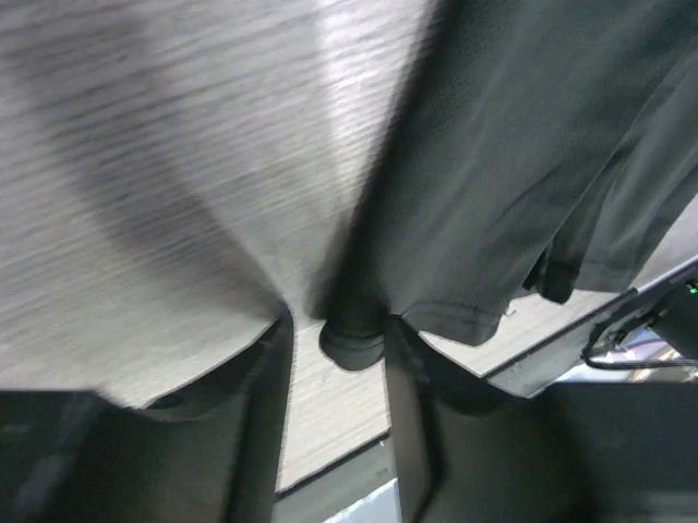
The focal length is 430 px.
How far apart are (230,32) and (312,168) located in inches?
1.49

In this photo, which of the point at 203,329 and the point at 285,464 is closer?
the point at 203,329

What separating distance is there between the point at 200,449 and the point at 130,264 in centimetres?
6.6

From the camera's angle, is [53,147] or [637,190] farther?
[637,190]

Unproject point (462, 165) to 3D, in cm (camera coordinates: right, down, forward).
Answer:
(3.3, -2.9, 12.6)

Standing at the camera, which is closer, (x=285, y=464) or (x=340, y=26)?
(x=340, y=26)

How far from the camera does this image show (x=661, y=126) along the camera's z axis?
0.18 meters

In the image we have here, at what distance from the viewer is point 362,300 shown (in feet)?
0.48

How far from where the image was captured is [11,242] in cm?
8.4

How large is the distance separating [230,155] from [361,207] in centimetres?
4.5

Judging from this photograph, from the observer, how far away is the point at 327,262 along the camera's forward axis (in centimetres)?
13.7

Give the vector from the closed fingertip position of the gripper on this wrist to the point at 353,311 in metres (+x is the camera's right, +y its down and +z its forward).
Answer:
(0.005, -0.002, -0.001)

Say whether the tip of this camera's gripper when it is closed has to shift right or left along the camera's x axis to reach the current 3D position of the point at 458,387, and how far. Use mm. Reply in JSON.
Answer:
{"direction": "right", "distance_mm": 23}

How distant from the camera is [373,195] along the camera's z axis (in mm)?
126

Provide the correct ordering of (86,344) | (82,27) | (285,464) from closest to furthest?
(82,27), (86,344), (285,464)

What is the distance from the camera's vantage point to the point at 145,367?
0.426 ft

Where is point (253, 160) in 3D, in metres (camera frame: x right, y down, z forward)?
(-0.022, -0.024, 0.099)

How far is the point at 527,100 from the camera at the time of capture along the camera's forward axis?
0.412 feet

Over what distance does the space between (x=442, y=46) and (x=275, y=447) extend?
0.345 ft

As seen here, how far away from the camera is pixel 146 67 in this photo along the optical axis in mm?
75

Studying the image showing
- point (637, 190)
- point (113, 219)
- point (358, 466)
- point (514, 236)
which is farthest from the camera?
point (358, 466)

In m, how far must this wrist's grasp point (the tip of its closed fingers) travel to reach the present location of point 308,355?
0.03

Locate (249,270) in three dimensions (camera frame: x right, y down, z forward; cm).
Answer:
(-2.9, 0.2, 12.3)

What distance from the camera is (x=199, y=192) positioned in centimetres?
9.8

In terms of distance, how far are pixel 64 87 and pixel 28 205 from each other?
2.5cm

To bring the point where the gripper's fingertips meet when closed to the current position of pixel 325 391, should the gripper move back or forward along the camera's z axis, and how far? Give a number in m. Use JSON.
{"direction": "forward", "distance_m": 0.054}

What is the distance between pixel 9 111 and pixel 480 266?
0.493 feet
